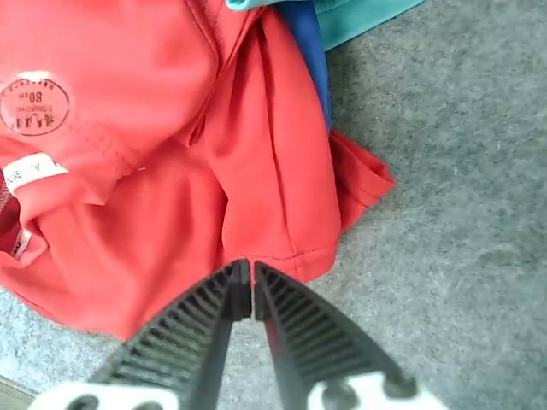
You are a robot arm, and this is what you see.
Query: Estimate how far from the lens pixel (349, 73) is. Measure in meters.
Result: 0.22
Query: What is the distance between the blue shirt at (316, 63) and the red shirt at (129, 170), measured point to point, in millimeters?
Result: 96
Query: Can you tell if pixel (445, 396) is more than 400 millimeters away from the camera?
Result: Nope.
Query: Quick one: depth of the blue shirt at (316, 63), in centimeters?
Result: 18
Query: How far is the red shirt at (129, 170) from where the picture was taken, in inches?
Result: 6
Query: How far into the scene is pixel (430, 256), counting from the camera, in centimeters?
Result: 22
